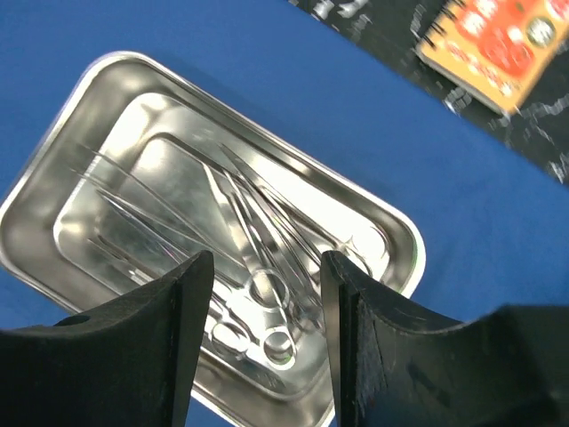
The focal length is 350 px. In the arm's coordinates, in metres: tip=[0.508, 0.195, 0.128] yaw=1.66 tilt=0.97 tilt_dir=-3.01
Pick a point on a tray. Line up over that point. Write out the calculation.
Tray: pixel (52, 177)
Where the gripper would land: (278, 252)
Gap right in the image ≈ -0.151 m
Gap up in the image ≈ 0.052 m
Image right, in the arm's axes = (cos(yaw), sin(yaw)) = (cos(1.66), sin(1.66)) = (-0.089, 0.996)
Image up, in the arm's axes = (-sin(yaw), cos(yaw)) = (-0.996, -0.089)
Move = gap right × image right + gap up × image up = -0.151 × (-0.089, 0.996) + 0.052 × (-0.996, -0.089) = (-0.038, -0.155) m
Target = tip + move = (0.508, 0.195) + (-0.038, -0.155) = (0.470, 0.040) m
Length of the move = √((-0.038)² + (-0.155)²) = 0.160 m
Lined up already (within 0.02 m)? 0.160 ≥ 0.02, so no
